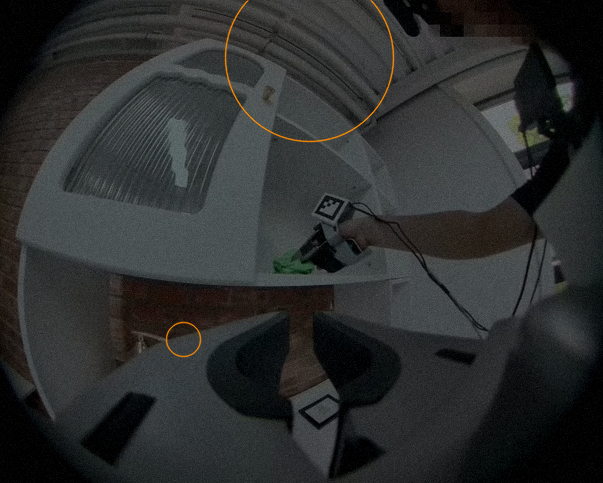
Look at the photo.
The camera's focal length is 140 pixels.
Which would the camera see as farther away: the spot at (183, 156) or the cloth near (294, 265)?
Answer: the cloth near (294, 265)
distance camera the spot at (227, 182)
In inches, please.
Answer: 5.5 inches
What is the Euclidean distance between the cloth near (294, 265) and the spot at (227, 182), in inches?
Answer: 9.5 inches
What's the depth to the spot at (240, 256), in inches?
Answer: 5.2 inches
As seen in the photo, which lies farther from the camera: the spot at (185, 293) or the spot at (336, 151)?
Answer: the spot at (336, 151)
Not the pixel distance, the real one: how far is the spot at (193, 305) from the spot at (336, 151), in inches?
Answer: 33.5 inches
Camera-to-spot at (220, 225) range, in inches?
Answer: 5.0 inches
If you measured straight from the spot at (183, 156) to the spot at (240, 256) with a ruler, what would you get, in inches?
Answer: 5.3 inches
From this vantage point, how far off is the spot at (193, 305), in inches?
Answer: 12.8 inches
